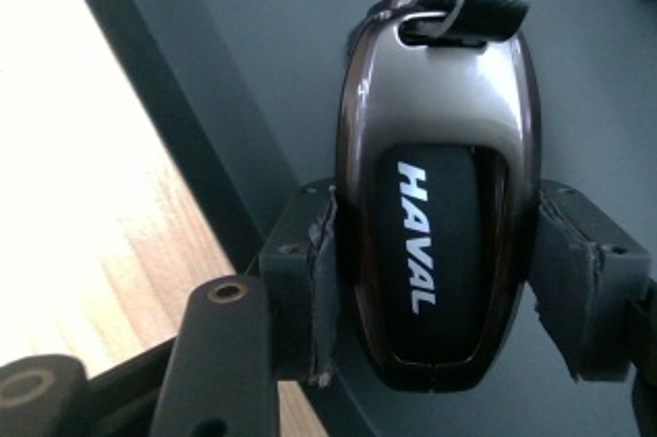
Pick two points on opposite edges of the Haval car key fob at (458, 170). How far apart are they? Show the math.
True span ~ 3.5 cm
Edges: (338, 170), (537, 170)
Span in pixels = 537 - 338 = 199 px
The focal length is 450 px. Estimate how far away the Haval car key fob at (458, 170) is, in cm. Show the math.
Depth = focal length * true span / span in pixels = 450 * 3.5 / 199 = 7.9 cm
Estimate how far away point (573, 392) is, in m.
0.141
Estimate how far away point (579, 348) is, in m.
0.071
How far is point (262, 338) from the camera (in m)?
0.057
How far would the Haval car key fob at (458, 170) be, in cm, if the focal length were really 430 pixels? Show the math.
Depth = focal length * true span / span in pixels = 430 * 3.5 / 199 = 7.6 cm
